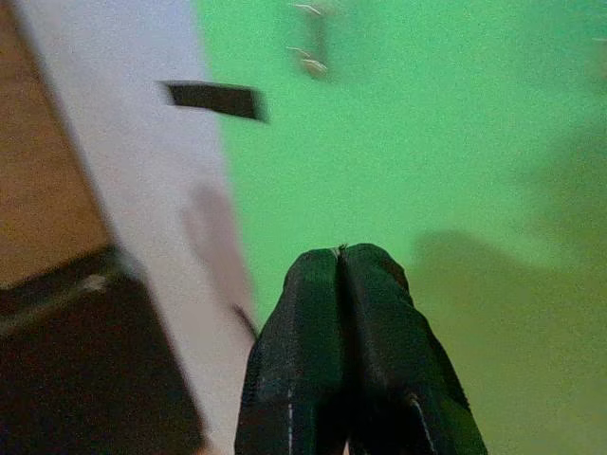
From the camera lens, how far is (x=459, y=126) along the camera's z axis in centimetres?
13.2

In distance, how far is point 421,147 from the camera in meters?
0.146

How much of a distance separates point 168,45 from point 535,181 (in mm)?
233

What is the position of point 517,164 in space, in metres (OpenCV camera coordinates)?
(0.070, -0.020, 0.123)

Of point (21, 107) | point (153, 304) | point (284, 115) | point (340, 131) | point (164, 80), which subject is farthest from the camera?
point (153, 304)

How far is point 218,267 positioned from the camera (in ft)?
1.168

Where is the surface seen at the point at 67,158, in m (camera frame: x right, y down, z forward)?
(-0.330, -0.095, 0.529)

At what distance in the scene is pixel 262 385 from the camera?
0.200ft

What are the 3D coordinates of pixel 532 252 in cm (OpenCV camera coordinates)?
(7.9, 0.9, 13.1)

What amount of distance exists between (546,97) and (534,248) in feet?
0.165

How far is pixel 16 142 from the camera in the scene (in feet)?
1.603

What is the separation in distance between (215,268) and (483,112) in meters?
0.289

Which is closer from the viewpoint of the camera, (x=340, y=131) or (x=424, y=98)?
(x=424, y=98)

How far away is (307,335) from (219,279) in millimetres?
316

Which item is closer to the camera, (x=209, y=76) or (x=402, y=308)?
(x=402, y=308)

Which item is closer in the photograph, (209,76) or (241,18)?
(241,18)

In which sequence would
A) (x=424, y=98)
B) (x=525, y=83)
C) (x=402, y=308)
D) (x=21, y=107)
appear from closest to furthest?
(x=402, y=308), (x=525, y=83), (x=424, y=98), (x=21, y=107)

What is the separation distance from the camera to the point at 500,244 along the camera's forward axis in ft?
0.452

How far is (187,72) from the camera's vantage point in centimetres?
24.6

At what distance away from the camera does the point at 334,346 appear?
6.2 cm

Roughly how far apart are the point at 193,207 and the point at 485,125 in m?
0.267

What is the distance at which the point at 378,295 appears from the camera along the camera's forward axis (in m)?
0.072
